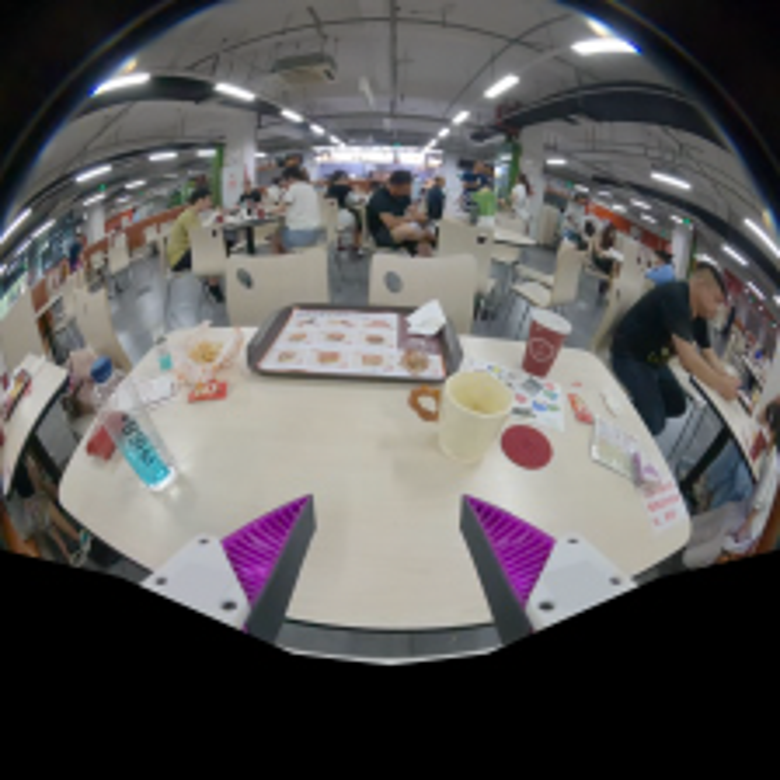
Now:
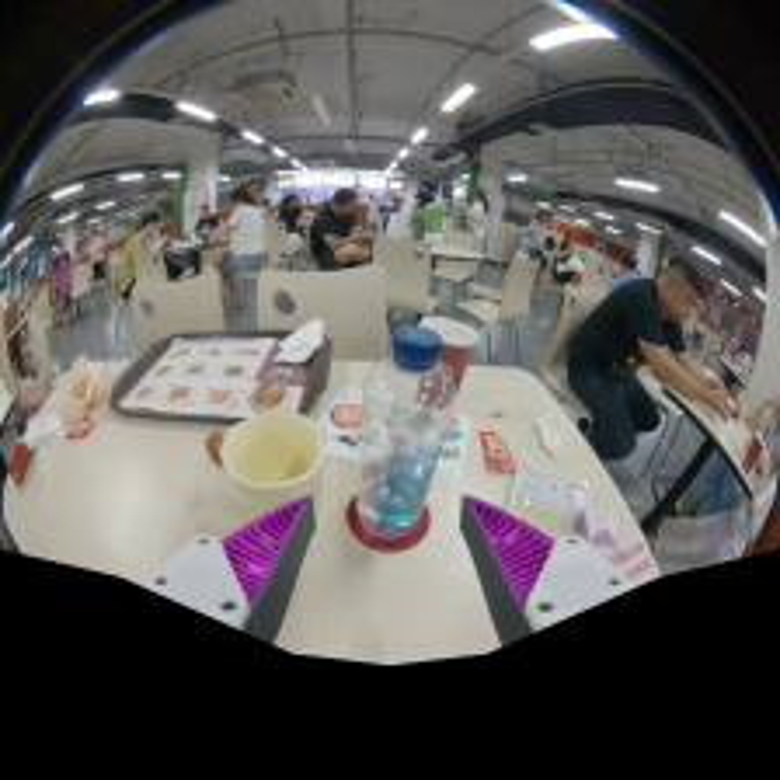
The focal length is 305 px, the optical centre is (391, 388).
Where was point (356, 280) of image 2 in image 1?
[453, 266]
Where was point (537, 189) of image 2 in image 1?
[576, 173]
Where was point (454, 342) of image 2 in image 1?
[555, 329]
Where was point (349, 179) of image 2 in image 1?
[388, 155]
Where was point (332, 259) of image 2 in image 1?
[388, 237]
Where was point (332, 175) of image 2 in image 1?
[370, 151]
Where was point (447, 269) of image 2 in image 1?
[498, 252]
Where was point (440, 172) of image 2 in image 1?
[479, 151]
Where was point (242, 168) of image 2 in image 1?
[277, 145]
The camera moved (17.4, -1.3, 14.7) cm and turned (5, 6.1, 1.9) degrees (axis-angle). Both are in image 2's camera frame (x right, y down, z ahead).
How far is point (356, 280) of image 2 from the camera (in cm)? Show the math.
In image 1: (453, 266)
Lens distortion: too large to triangulate
Depth ≈ 76.2 cm
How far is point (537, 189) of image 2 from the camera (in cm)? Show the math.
In image 1: (576, 173)
Lens distortion: too large to triangulate
Depth ≈ 573.5 cm
